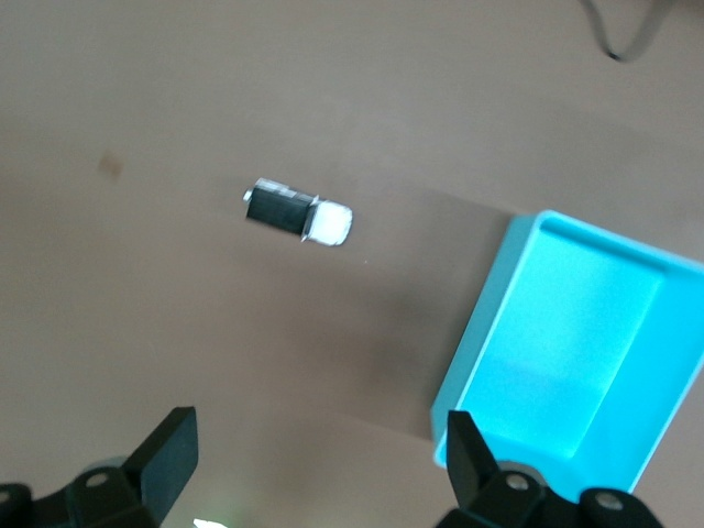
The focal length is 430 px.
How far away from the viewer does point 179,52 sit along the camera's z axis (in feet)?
1.715

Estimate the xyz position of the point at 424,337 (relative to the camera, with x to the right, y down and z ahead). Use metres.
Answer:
(0.095, 0.098, 0.582)

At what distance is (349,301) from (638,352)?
39.0cm

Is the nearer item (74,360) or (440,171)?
(440,171)

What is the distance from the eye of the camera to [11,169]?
552 mm

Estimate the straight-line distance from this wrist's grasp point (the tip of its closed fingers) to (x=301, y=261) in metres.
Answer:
0.414

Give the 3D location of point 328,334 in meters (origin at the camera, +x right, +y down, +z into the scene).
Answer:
(-0.036, 0.095, 0.584)

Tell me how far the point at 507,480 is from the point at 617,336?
56.9 cm

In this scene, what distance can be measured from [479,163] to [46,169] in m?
0.561

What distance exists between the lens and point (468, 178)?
21.39 inches

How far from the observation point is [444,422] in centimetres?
51.9

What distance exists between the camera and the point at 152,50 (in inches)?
20.58

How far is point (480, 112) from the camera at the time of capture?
1.734ft

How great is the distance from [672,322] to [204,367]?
61.6 centimetres

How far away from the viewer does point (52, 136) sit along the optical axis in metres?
0.544

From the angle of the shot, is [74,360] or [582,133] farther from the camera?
[74,360]

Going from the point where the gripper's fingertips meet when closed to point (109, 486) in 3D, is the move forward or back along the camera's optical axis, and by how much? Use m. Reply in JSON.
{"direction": "back", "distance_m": 0.060}

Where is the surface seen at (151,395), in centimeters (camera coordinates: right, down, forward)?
(-29.1, 18.6, 60.5)

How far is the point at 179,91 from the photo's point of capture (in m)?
0.531

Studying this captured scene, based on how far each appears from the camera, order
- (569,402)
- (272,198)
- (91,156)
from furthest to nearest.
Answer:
1. (569,402)
2. (91,156)
3. (272,198)

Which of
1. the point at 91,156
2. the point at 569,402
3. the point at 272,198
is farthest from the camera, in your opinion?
the point at 569,402

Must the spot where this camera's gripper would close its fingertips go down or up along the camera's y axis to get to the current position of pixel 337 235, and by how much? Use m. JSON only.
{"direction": "up", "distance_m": 0.097}

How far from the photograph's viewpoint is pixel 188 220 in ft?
1.837

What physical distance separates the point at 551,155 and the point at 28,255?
0.705m

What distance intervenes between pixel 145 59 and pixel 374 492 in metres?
0.666

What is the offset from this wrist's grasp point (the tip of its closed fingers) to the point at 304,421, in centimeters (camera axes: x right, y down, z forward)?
(-6.2, 16.4, 44.4)

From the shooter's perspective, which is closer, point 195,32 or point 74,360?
point 195,32
